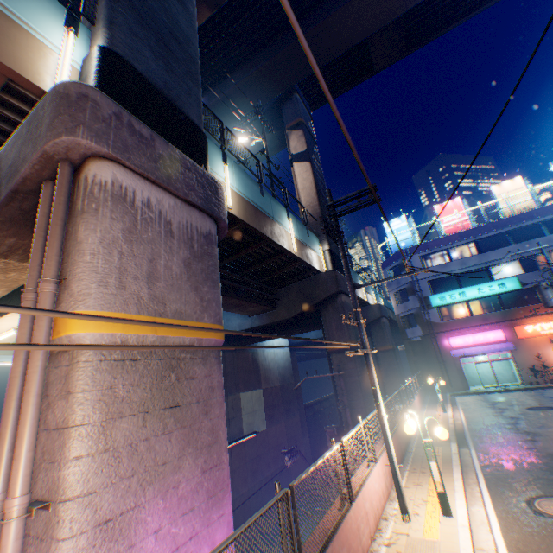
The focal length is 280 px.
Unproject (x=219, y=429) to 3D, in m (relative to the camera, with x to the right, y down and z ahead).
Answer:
(-1.13, 3.05, 5.52)

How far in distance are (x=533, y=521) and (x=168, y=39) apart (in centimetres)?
1569

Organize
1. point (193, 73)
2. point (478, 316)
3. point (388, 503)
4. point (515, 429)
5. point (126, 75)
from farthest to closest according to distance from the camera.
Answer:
point (478, 316)
point (515, 429)
point (193, 73)
point (388, 503)
point (126, 75)

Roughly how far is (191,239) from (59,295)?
272cm

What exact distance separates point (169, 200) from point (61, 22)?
13.9 feet

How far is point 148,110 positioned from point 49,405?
19.9 ft

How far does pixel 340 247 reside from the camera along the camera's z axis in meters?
9.45

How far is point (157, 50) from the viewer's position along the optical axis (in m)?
7.34

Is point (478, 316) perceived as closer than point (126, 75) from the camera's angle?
No

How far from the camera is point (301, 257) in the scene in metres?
14.5

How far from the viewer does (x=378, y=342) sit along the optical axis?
90.1ft

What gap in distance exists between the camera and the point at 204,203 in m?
6.97

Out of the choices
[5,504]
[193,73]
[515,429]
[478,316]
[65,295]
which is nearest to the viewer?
[5,504]

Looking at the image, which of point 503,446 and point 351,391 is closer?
point 503,446

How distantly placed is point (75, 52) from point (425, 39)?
25250mm

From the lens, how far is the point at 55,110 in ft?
15.5

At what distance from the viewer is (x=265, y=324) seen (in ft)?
58.6

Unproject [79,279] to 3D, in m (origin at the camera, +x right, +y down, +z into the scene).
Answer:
(-2.94, 0.05, 4.13)

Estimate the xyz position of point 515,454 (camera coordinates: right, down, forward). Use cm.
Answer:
(907, 678, 1050)

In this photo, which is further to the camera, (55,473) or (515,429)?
(515,429)

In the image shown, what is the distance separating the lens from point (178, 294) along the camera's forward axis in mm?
5496

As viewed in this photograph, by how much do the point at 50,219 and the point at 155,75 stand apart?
4.71 meters

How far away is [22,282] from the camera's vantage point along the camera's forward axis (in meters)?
7.18
